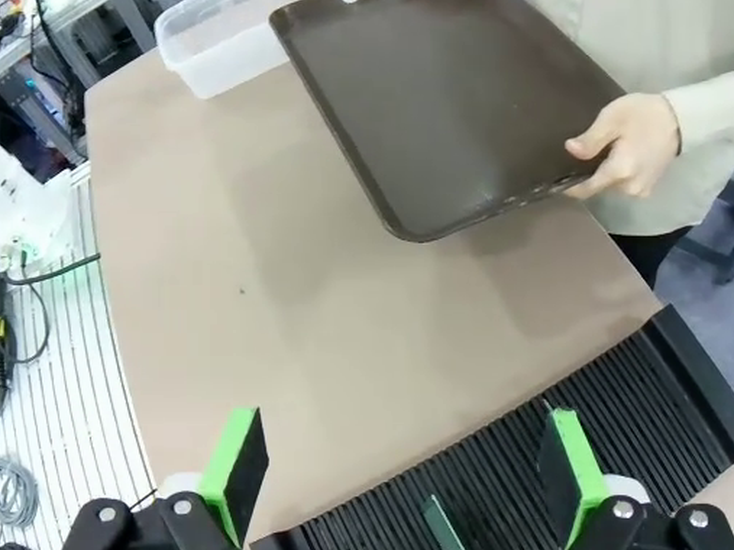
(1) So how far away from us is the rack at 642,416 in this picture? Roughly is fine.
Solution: ~443 mm
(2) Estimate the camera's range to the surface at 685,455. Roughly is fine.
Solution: ~416 mm
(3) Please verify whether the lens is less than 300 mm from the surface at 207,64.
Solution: no
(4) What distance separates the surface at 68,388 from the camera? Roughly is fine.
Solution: ~761 mm
